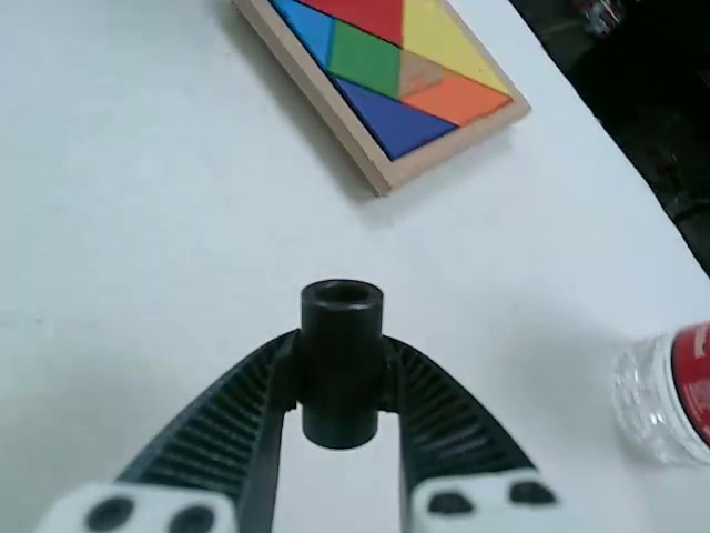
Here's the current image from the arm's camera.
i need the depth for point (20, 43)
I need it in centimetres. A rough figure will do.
I'd estimate 20 cm.
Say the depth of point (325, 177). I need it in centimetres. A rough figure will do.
It's roughly 24 cm from the lens.
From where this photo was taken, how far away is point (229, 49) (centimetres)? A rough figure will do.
Its depth is about 24 cm.
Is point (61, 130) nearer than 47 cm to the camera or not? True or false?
true
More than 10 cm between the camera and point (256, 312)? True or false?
true
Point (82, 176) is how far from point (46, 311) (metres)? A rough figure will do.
~0.05 m
